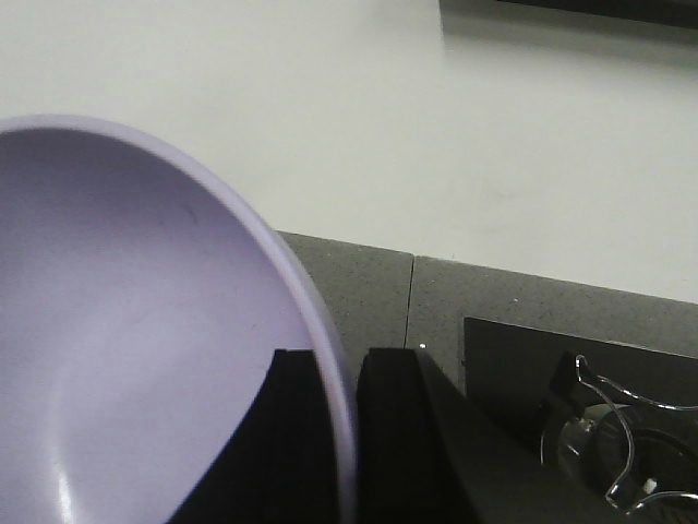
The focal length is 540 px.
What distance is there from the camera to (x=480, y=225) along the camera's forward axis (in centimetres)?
64.8

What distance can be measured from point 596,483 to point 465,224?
1.028ft

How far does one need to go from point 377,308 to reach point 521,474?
529 millimetres

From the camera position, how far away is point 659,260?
0.63 m

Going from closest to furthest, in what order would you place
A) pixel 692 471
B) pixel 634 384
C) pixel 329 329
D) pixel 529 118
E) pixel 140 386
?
pixel 329 329, pixel 140 386, pixel 692 471, pixel 634 384, pixel 529 118

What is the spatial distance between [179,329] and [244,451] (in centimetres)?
7.9

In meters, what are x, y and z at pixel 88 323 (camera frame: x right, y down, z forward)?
(-0.076, 0.023, 0.159)

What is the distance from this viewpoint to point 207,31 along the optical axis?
56.9 centimetres

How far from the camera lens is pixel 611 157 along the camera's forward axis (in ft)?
1.89

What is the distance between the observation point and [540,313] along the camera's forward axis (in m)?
0.62

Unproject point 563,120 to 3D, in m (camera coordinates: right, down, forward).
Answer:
(0.221, -0.129, 0.562)

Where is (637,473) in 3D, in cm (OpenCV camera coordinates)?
(21.8, 17.2, 41.2)

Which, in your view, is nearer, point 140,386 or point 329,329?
point 329,329

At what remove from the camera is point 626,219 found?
0.61 metres

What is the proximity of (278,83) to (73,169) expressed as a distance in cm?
48.8

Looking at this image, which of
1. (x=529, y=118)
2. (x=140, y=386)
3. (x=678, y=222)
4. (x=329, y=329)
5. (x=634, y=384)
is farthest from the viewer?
(x=678, y=222)

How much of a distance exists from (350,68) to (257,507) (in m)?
0.54

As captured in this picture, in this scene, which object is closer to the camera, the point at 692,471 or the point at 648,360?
the point at 692,471

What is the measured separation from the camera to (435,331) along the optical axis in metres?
0.58

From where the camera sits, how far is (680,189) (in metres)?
0.58

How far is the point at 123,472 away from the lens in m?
0.15

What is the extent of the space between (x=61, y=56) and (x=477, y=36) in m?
0.46

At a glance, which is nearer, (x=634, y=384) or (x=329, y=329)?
(x=329, y=329)
